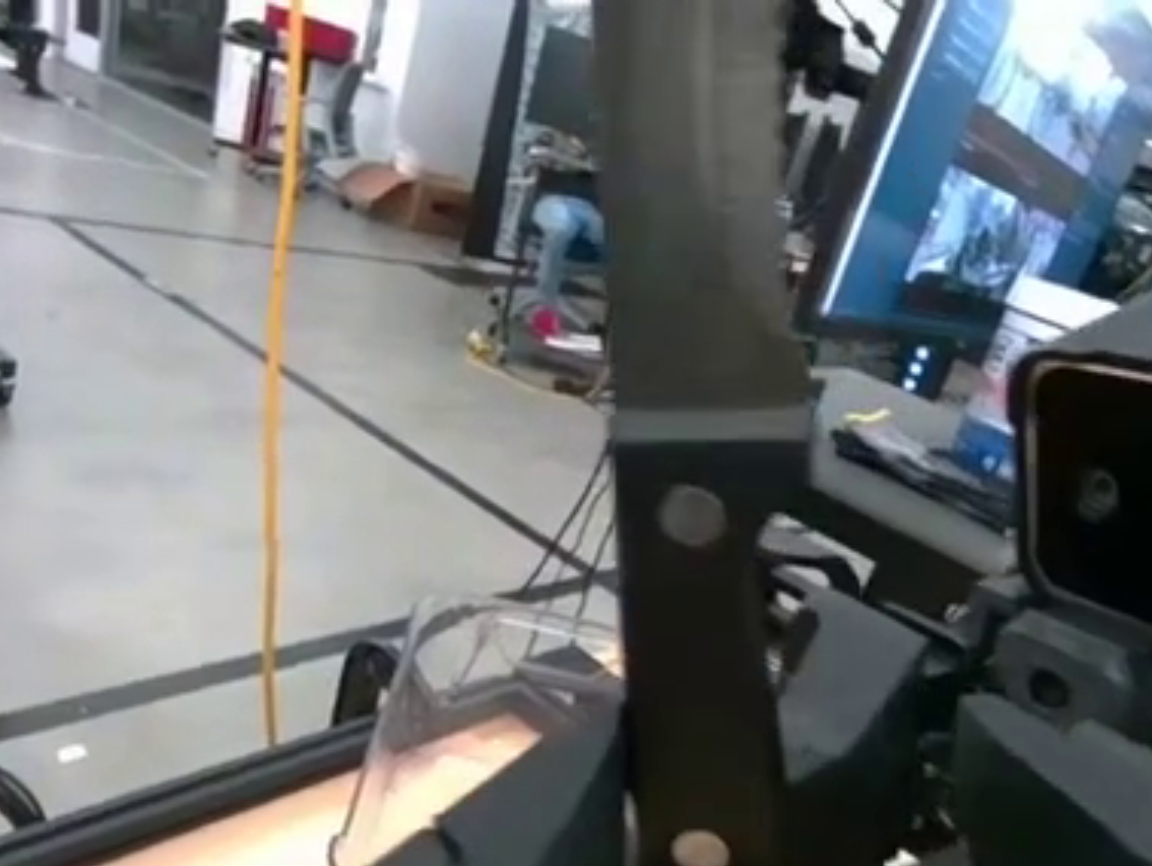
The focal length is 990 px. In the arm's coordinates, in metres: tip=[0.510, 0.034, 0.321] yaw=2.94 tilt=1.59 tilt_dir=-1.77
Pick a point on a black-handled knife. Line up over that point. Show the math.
Black-handled knife: pixel (705, 614)
Going straight down, the gripper lands at: (773, 764)
Gap right in the image ≈ -0.014 m
Gap up in the image ≈ -0.009 m (measured in the arm's xy plane; from this camera angle, the point appears above the landing spot)
Image right, in the arm's axes = (cos(yaw), sin(yaw)) = (cos(2.94), sin(2.94)) = (-0.980, 0.200)
Image up, in the arm's axes = (-sin(yaw), cos(yaw)) = (-0.200, -0.980)
Move = gap right × image right + gap up × image up = -0.014 × (-0.980, 0.200) + (-0.009) × (-0.200, -0.980) = (0.016, 0.006) m
Goal = tip + move = (0.510, 0.034) + (0.016, 0.006) = (0.526, 0.040) m
Length of the move = √(0.016² + 0.006²) = 0.017 m
Lined up to begin with (within 0.02 m)? 0.017 < 0.02, so yes
